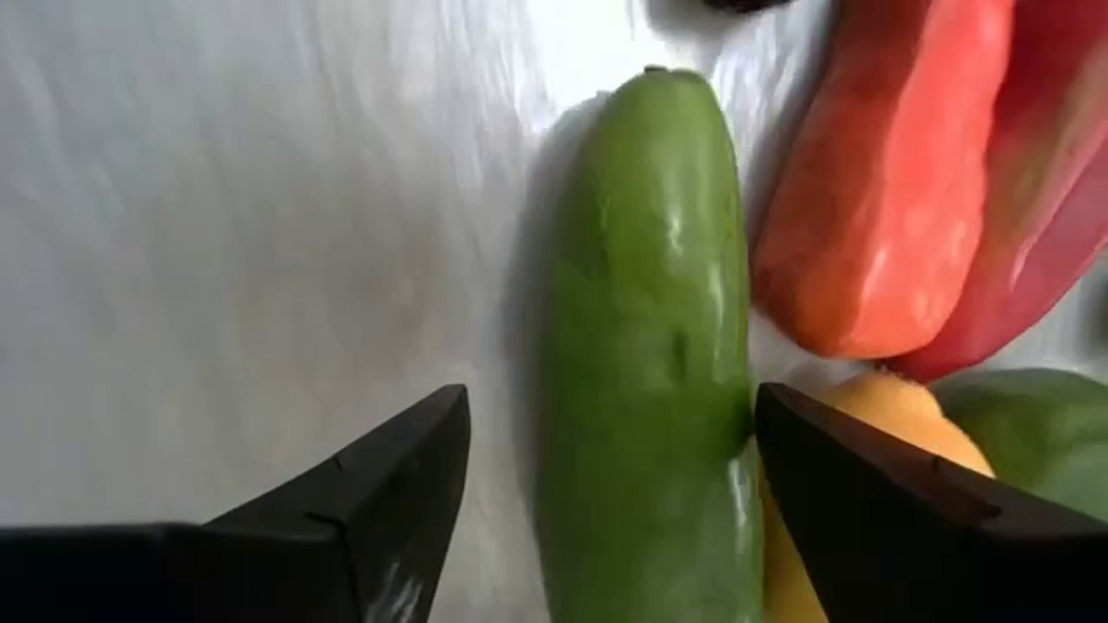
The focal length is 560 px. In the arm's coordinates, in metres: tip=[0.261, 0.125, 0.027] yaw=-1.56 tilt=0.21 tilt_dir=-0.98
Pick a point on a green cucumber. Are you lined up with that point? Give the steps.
Green cucumber: pixel (650, 329)
Where the gripper would land: (616, 409)
Error right in the image ≈ 0.004 m
Error up in the image ≈ 0.017 m
Image right, in the arm's axes = (cos(yaw), sin(yaw)) = (cos(-1.56), sin(-1.56)) = (0.011, -1.000)
Image up, in the arm's axes = (-sin(yaw), cos(yaw)) = (1.000, 0.011)
Move = error right × image right + error up × image up = 0.004 × (0.011, -1.000) + 0.017 × (1.000, 0.011) = (0.017, -0.004) m
New position = tip + move = (0.261, 0.125) + (0.017, -0.004) = (0.278, 0.121) m
Length of the move = √(0.017² + (-0.004)²) = 0.017 m
Lined up (within 0.02 m)? 0.017 < 0.02, so yes
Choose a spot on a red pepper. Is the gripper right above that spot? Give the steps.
Red pepper: pixel (883, 173)
Where the gripper would land: (616, 409)
Error right in the image ≈ 0.053 m
Error up in the image ≈ 0.045 m
Image right, in the arm's axes = (cos(yaw), sin(yaw)) = (cos(-1.56), sin(-1.56)) = (0.011, -1.000)
Image up, in the arm's axes = (-sin(yaw), cos(yaw)) = (1.000, 0.011)
Move = error right × image right + error up × image up = 0.053 × (0.011, -1.000) + 0.045 × (1.000, 0.011) = (0.046, -0.053) m
New position = tip + move = (0.261, 0.125) + (0.046, -0.053) = (0.307, 0.072) m
Length of the move = √(0.046² + (-0.053)²) = 0.070 m
Lined up (within 0.02 m)? 0.070 ≥ 0.02, so no
